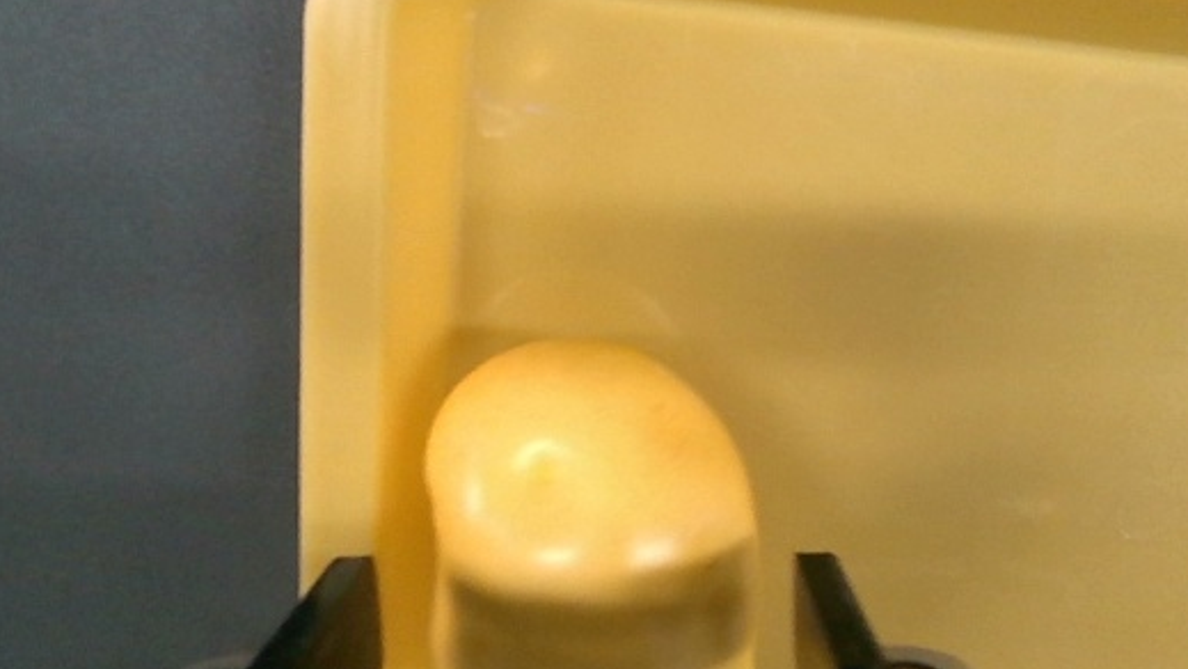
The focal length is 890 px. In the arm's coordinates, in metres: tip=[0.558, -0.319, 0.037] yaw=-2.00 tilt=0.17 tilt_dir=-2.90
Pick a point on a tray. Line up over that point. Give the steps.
Tray: at (969, 172)
Spot straight below the gripper: (587, 627)
Error right in the picture ≈ 0.087 m
Error up in the picture ≈ 0.079 m
Picture right, in the arm's axes = (cos(yaw), sin(yaw)) = (cos(-2.00), sin(-2.00)) = (-0.416, -0.909)
Picture up, in the arm's axes = (-sin(yaw), cos(yaw)) = (0.909, -0.416)
Move = error right × picture right + error up × picture up = 0.087 × (-0.416, -0.909) + 0.079 × (0.909, -0.416) = (0.036, -0.112) m
Target = tip + move = (0.558, -0.319) + (0.036, -0.112) = (0.594, -0.431) m
Length of the move = √(0.036² + (-0.112)²) = 0.118 m
Lined up to begin with (within 0.02 m)? 0.118 ≥ 0.02, so no
